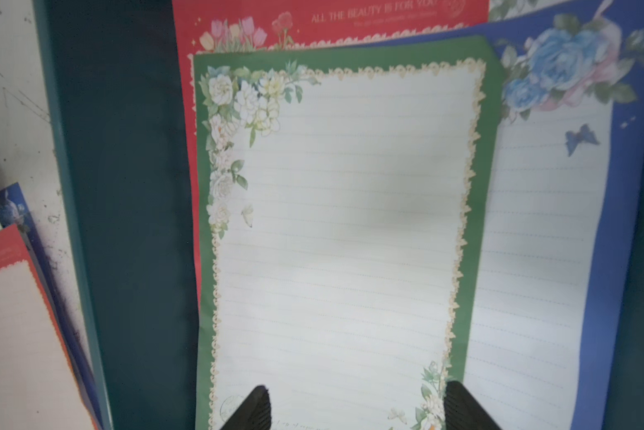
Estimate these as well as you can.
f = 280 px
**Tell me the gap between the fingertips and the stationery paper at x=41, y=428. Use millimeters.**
About 378 mm

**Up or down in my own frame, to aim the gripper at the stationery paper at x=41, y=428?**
Down

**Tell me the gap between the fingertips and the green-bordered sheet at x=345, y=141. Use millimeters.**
About 116 mm

